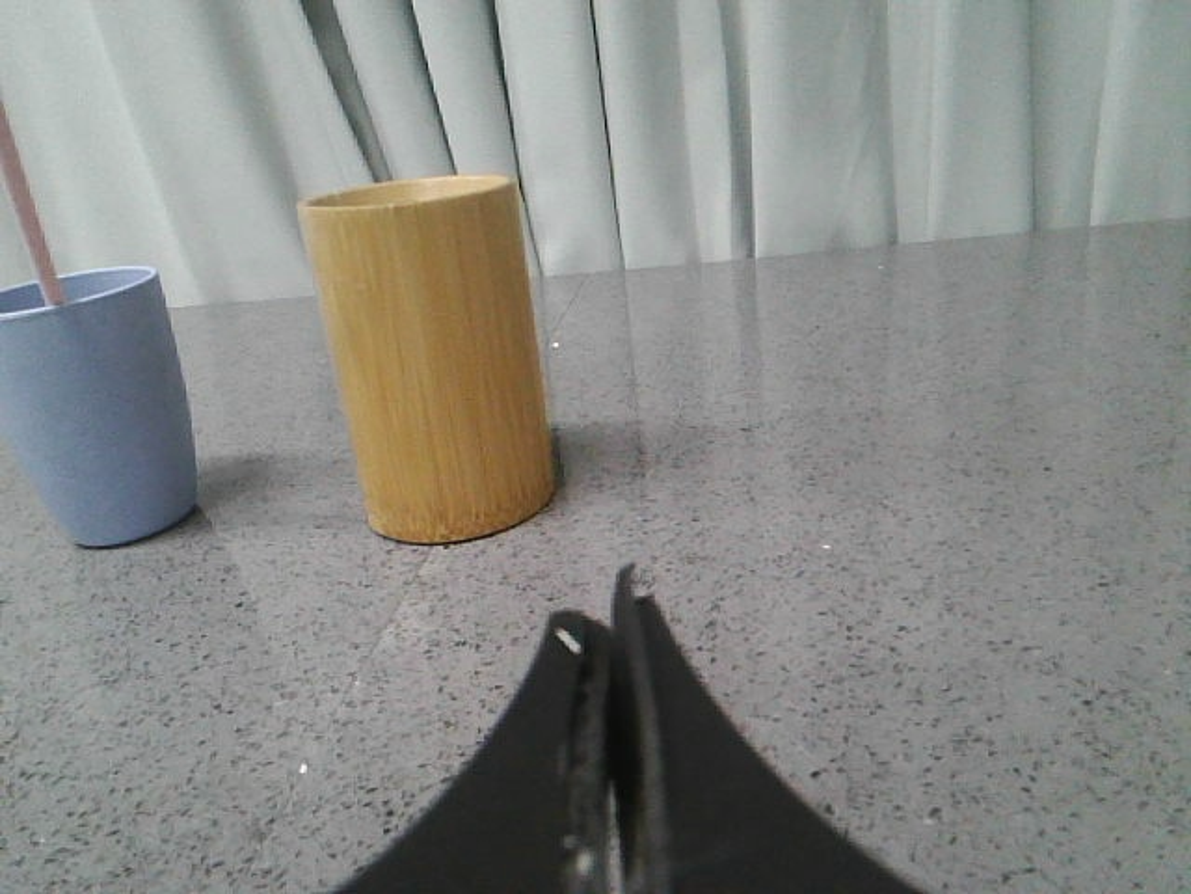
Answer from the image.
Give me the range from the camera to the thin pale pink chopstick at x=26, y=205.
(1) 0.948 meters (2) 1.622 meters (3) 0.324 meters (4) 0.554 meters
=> (3)
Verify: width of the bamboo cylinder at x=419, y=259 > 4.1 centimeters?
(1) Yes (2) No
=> (1)
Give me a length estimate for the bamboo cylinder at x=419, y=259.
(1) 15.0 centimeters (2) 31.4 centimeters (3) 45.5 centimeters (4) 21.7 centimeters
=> (1)
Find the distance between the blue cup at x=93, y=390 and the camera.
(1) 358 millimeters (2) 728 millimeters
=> (1)
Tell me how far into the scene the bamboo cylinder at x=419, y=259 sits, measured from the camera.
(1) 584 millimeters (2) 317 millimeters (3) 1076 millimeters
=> (2)
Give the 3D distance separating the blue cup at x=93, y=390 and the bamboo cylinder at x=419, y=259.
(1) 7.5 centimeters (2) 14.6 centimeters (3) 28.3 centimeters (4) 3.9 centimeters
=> (2)
